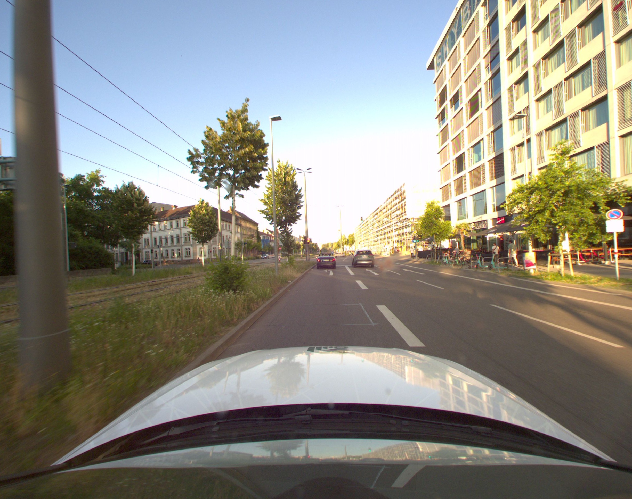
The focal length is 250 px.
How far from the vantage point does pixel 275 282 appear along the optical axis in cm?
1040

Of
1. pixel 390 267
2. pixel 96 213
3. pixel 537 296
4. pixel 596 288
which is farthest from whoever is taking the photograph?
pixel 96 213

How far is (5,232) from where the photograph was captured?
21.1m

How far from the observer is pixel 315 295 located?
8812 mm

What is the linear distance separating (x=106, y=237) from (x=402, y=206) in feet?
242

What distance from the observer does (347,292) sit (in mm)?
9251

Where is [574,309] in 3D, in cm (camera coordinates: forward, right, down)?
(598, 641, 147)

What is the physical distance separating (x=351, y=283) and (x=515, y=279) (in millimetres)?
8053

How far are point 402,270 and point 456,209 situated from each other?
2528 cm

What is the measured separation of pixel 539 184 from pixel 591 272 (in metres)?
5.82

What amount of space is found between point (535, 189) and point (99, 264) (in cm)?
3889

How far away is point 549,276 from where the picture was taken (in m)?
11.4

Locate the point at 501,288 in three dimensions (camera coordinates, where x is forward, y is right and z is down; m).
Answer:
(9.21, 7.02, 1.47)

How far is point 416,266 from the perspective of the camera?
75.6 feet

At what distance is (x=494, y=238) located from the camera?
2852 cm

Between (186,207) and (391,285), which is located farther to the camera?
(186,207)

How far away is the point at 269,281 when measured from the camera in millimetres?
10358

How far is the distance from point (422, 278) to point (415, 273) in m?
3.50

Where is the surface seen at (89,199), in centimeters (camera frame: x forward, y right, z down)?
(4993, -4367, -947)

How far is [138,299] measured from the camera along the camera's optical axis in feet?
20.7

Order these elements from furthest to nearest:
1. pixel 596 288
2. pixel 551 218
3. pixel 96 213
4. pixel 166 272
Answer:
pixel 96 213 → pixel 166 272 → pixel 551 218 → pixel 596 288

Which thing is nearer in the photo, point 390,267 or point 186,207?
point 390,267

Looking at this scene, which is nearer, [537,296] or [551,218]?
[537,296]
